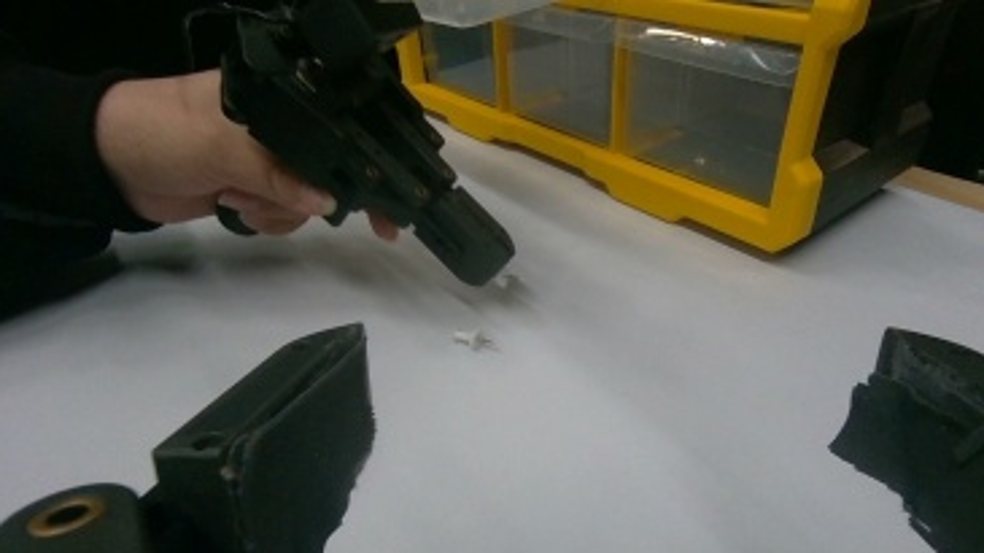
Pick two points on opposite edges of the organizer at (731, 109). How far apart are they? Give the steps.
Actual size: about 34.2 cm
Opposite edges: (451, 125), (926, 125)
Size in pixels = 926 - 451 = 475 px
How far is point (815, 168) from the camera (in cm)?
28.2
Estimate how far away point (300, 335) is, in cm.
27.9
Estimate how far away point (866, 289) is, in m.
0.294
